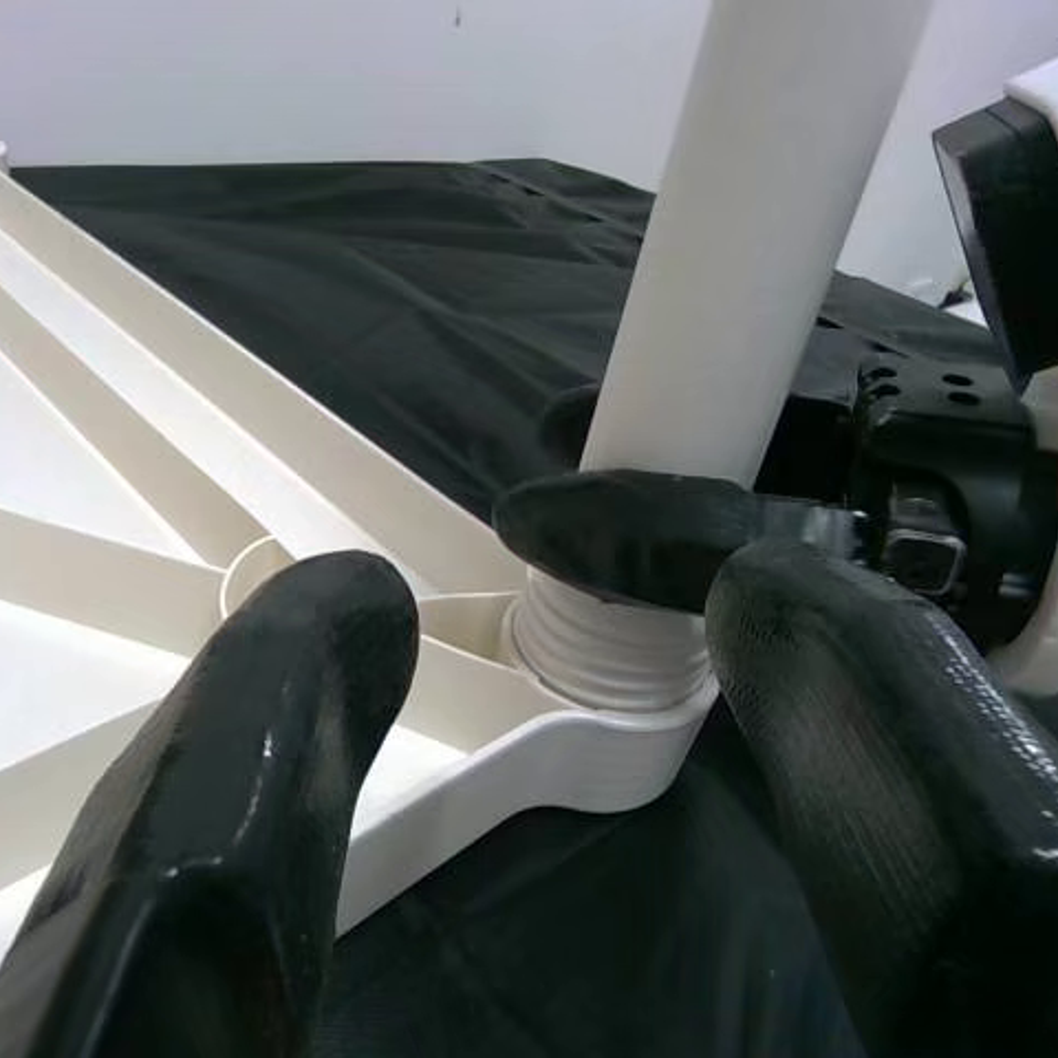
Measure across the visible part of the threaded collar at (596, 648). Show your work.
Physical span: about 4.4 cm
Edges: (506, 621), (702, 680)
Apparent span = sqrt((702 - 506)^2 + (680 - 621)^2) = 205 px
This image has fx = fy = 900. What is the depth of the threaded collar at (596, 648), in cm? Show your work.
Distance from the camera = focal length * physical span / apparent span = 900 * 4.4 / 205 = 19.3 cm
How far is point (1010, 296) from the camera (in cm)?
14.2
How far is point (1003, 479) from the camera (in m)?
0.154
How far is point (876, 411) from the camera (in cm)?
16.8
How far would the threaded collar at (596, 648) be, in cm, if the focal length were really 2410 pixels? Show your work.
Distance from the camera = focal length * physical span / apparent span = 2410 * 4.4 / 205 = 51.7 cm
